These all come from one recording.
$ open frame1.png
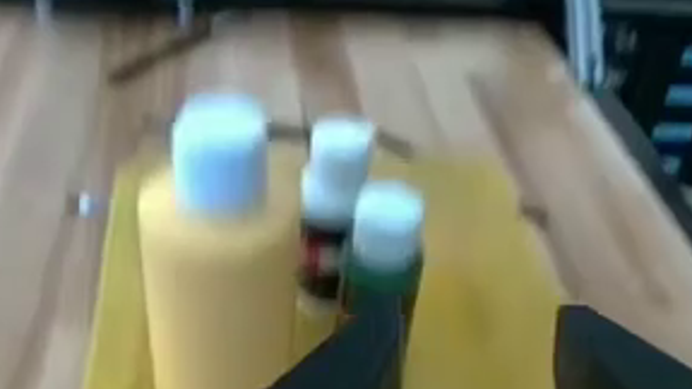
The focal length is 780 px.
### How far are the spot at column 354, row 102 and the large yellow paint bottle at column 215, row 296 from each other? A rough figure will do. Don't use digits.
Thirty-four centimetres

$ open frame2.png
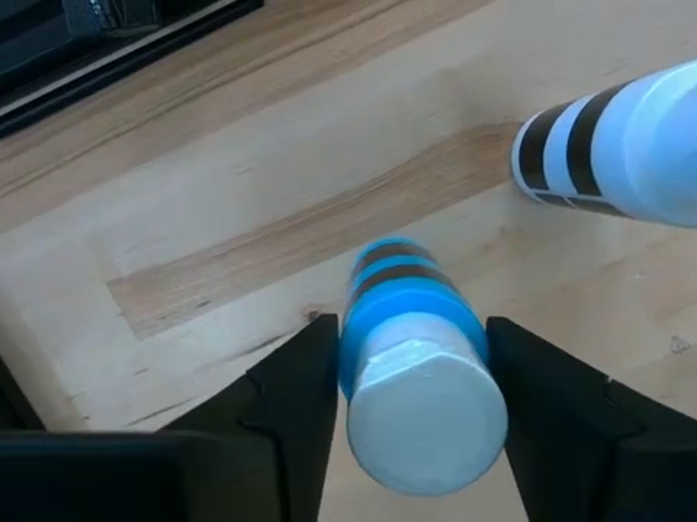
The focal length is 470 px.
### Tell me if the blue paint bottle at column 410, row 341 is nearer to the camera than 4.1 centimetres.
No

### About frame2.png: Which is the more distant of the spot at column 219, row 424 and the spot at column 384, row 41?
The spot at column 384, row 41

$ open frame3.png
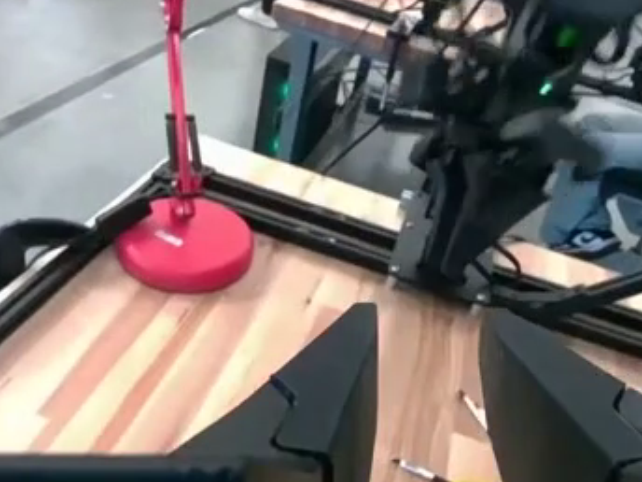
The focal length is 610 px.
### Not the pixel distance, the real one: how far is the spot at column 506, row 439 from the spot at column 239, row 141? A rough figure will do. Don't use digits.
Two hundred seventy-one centimetres

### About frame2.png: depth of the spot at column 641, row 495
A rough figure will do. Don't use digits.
Five centimetres

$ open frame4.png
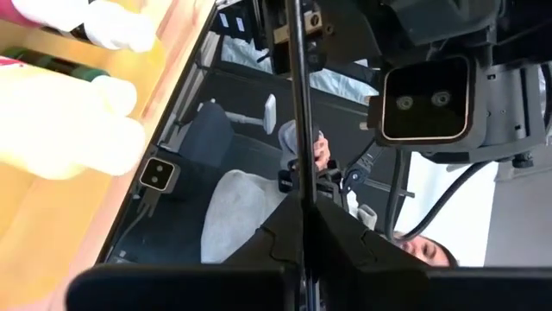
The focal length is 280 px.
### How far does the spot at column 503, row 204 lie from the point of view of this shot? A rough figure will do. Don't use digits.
Two hundred four centimetres

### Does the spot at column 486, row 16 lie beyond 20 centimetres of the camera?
No

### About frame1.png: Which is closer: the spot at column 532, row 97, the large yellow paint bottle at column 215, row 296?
The large yellow paint bottle at column 215, row 296

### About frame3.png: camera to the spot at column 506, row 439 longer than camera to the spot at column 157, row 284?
No

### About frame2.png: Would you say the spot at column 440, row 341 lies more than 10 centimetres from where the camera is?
No

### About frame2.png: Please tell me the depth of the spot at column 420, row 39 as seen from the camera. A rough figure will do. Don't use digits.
Sixteen centimetres

